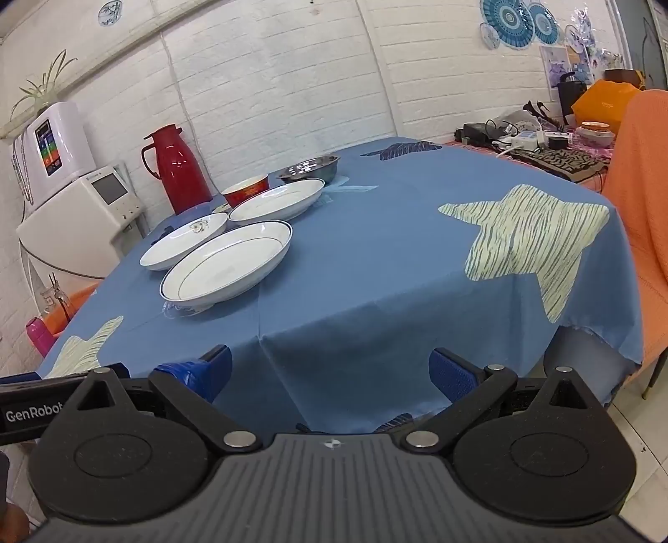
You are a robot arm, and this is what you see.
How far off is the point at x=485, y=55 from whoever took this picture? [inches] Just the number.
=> 36.5
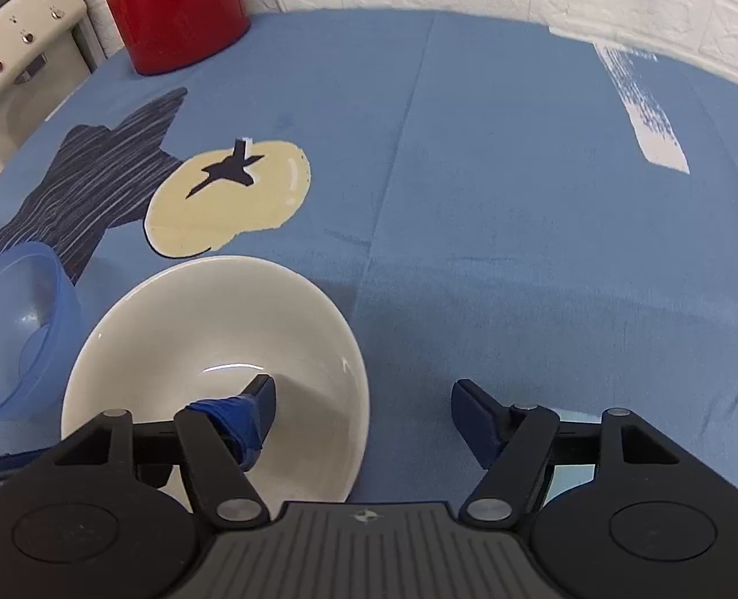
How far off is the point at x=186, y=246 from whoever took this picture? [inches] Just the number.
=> 8.9
